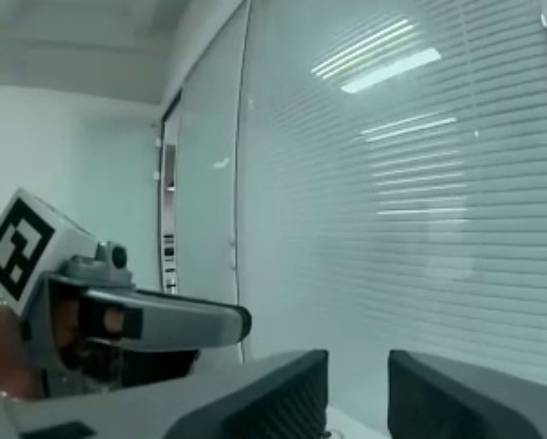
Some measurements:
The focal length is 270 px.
From the camera's point of view, is the surface at column 127, row 129 or the surface at column 182, row 254 farther away? surface at column 127, row 129
From the camera's point of view, is the surface at column 479, row 298 or the surface at column 346, row 78 farther away? surface at column 346, row 78
From the camera's point of view, is the surface at column 451, row 142 or the surface at column 160, row 100 farther away? surface at column 160, row 100
Can you tell how far the surface at column 517, row 144 is from the camera, in m? 0.314
Could you tell me how far apart the surface at column 346, row 78 and the surface at column 479, row 298 really are, in m? 0.604
